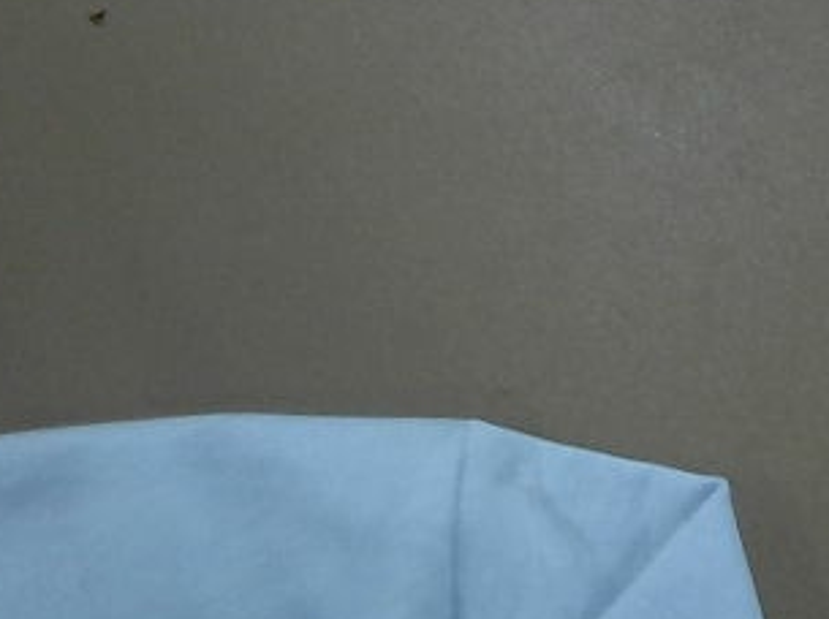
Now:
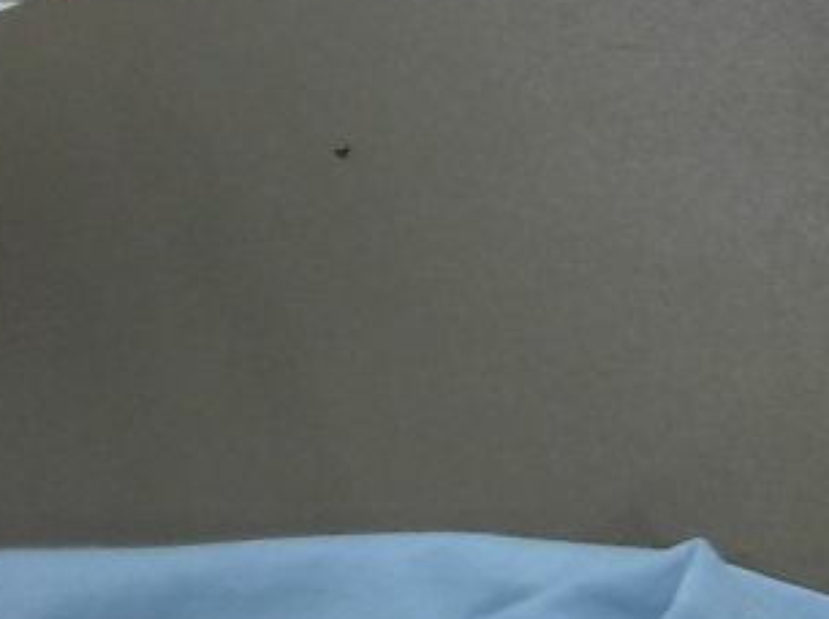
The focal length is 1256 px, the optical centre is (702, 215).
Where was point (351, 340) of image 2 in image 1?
[106, 205]
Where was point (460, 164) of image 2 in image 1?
[221, 25]
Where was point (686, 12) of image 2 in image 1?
out of view
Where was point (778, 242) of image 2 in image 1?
[548, 86]
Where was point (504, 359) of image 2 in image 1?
[264, 215]
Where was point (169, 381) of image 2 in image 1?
out of view
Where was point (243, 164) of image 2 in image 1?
out of view
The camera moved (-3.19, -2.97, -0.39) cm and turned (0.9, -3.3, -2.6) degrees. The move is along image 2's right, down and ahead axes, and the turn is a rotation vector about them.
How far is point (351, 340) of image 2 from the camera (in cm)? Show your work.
In image 1: (106, 205)
Lens distortion: small
Corrected for the turn = (106, 205) rotated by (-0.9, 3.3, 2.6) degrees = (193, 200)
Disparity in x = 193 - 351 = -158 px
Pixels from centre = 193 - 702 = -509 px
Depth = (focal length × move right - pixels from centre × move ahead) / disparity = (1256 × (-3.19) - (-509) × (-0.39)) / (-158) = (-4006.64 - 198.51) / (-158) = -4205.15 / (-158) = 26.6 cm
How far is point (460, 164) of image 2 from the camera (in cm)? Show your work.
In image 1: (221, 25)
Lens distortion: small
Corrected for the turn = (221, 25) rotated by (-0.9, 3.3, 2.6) degrees = (312, 29)
Disparity in x = 312 - 460 = -148 px
Pixels from centre = 312 - 702 = -390 px
Depth = (focal length × move right - pixels from centre × move ahead) / disparity = (1256 × (-3.19) - (-390) × (-0.39)) / (-148) = (-4006.64 - 152.1) / (-148) = -4158.74 / (-148) = 28.1 cm
